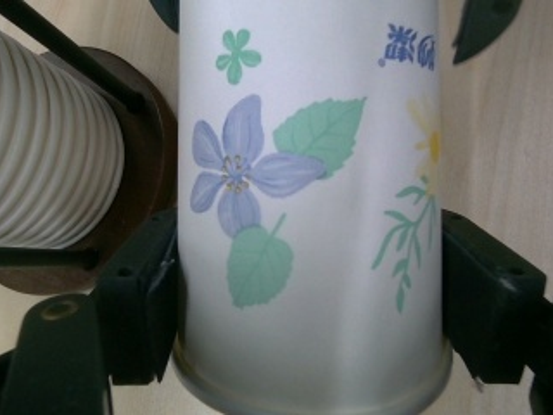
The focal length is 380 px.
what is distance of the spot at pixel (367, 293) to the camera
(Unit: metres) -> Around 0.054 metres.
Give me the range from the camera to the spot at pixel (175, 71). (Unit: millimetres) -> Maybe 162 millimetres.
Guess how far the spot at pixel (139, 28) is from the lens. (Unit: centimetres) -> I'd estimate 17.1 centimetres.
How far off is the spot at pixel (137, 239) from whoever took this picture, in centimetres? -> Estimated at 7.2 centimetres.
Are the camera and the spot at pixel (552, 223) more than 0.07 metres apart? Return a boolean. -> True
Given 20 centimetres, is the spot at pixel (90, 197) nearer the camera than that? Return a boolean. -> True
